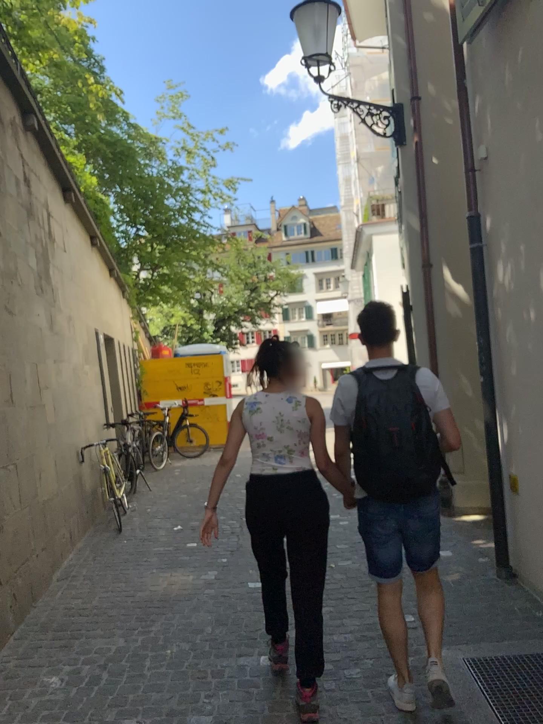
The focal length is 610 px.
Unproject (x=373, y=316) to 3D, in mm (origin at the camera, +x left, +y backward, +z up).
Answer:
(-448, -2705, 192)

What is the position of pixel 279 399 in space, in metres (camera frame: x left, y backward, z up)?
(-0.03, -2.80, -0.18)

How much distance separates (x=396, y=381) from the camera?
8.28 feet

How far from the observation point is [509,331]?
4.05 meters

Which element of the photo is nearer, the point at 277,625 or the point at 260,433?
the point at 260,433

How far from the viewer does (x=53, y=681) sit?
308 centimetres

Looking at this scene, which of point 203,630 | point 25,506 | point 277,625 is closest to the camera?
point 277,625

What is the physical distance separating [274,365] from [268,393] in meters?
0.13

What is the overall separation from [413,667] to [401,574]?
0.39 m

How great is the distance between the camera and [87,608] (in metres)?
4.14

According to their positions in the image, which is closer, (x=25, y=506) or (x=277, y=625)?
(x=277, y=625)

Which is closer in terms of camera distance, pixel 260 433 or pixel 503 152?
pixel 260 433

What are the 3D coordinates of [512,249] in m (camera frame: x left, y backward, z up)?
(-1.52, -3.88, 0.71)

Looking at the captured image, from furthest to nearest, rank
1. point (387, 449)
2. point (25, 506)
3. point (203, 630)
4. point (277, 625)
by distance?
point (25, 506), point (203, 630), point (277, 625), point (387, 449)

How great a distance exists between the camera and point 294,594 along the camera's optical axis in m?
2.72

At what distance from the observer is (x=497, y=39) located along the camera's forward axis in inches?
147

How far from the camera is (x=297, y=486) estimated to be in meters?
2.76

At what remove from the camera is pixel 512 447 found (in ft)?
13.6

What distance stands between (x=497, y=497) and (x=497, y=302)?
138 centimetres

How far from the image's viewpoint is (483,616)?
3600 mm

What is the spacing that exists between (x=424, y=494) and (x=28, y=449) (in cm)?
306

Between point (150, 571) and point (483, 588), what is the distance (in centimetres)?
254

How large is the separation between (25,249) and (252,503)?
3273 mm
